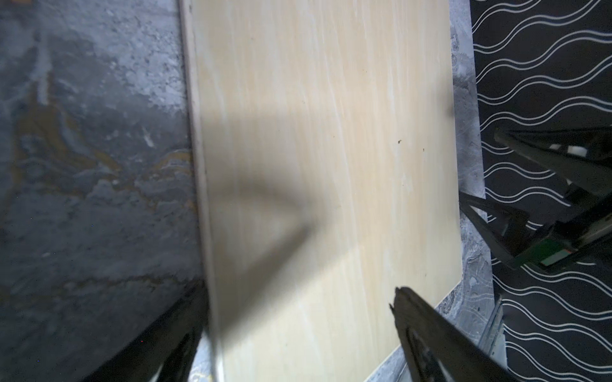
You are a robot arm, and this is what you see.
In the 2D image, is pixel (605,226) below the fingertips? no
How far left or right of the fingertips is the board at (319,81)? 11 mm right
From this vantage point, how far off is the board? 131 mm
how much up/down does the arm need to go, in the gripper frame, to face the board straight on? 79 mm up
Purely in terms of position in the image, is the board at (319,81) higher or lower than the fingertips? higher
